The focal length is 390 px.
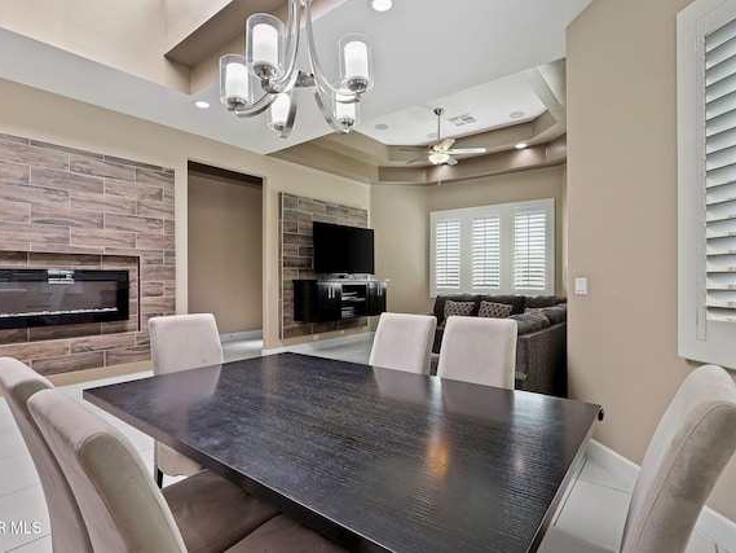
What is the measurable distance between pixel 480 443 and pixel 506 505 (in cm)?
30

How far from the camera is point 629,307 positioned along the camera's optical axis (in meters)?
2.25

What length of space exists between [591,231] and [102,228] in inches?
177

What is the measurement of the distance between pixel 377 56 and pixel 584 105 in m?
1.58

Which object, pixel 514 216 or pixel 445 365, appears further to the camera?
pixel 514 216

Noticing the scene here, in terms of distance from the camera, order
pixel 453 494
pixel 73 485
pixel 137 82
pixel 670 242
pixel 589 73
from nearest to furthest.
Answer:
pixel 73 485 → pixel 453 494 → pixel 670 242 → pixel 589 73 → pixel 137 82

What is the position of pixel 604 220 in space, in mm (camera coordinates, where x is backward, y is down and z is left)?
(-2437, -348, -1482)

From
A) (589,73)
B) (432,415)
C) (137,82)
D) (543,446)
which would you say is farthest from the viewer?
(137,82)

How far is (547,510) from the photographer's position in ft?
2.53

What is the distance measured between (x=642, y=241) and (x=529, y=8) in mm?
1678

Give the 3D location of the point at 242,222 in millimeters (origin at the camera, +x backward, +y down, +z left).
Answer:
(-6953, -978, 2263)

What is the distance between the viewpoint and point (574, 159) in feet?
8.90

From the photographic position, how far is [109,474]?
560mm

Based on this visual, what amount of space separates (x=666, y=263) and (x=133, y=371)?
486 centimetres

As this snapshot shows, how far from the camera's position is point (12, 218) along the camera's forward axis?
346 cm

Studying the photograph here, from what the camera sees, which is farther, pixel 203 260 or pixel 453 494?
pixel 203 260

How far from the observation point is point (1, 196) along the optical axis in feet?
11.2

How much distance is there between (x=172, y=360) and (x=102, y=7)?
3029 millimetres

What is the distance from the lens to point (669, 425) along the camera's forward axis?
914 millimetres

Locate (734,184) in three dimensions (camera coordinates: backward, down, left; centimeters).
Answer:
(-165, -39, -155)

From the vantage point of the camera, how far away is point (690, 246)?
6.09 feet

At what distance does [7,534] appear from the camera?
175cm

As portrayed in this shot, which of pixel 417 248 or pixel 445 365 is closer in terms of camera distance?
pixel 445 365
